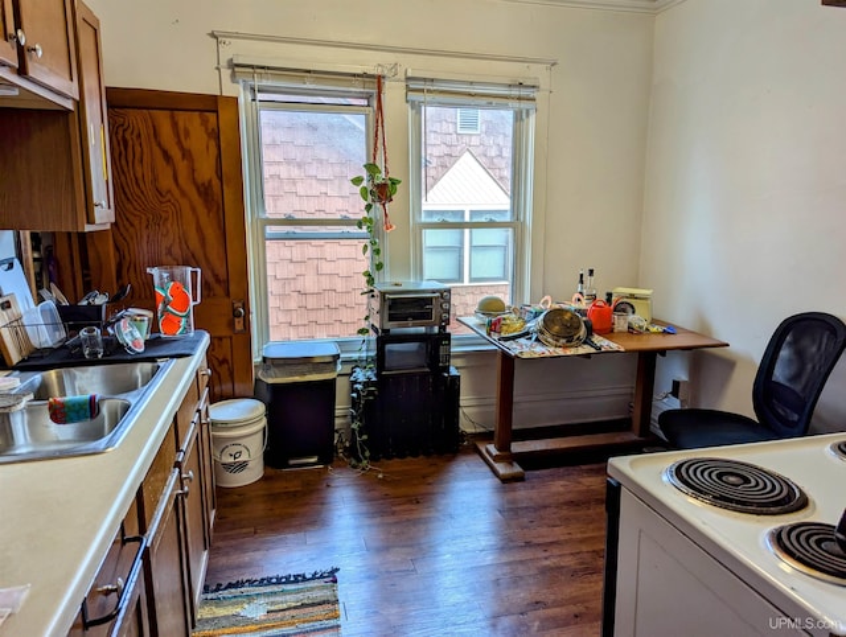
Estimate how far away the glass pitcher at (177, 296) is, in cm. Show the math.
Endpoints: (174, 266), (174, 336)
Physical size ≈ 29.8 cm
Size in the image = 336 - 266 = 70 px
Focal length ≈ 560 px
Distance from the camera = focal length · physical size / size in the image = 560 · 29.8 / 70 = 238.4 cm
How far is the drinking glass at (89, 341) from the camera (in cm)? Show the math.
Endpoints: (90, 326), (90, 359)
Physical size ≈ 11.8 cm
Size in the image = 359 - 326 = 33 px
Distance from the camera = focal length · physical size / size in the image = 560 · 11.8 / 33 = 200.2 cm
